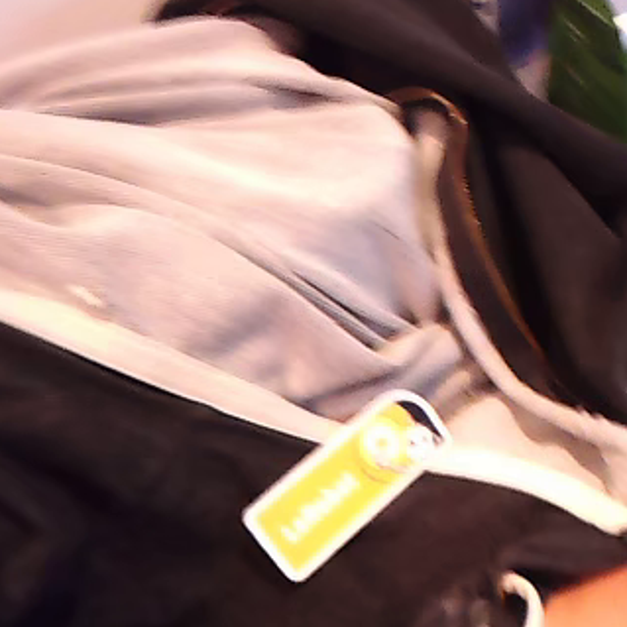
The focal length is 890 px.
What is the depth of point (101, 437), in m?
0.319
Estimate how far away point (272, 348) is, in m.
0.359
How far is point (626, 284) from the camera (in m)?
0.397
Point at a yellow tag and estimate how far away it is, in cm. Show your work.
Pixel: (329, 496)
Endpoints: (318, 447), (377, 512)
Span in pixels = sqrt((377 - 318)**2 + (512 - 447)**2) = 88 px
Real span ~ 3.9 cm
Depth = focal length * real span / span in pixels = 890 * 3.9 / 88 = 39.4 cm
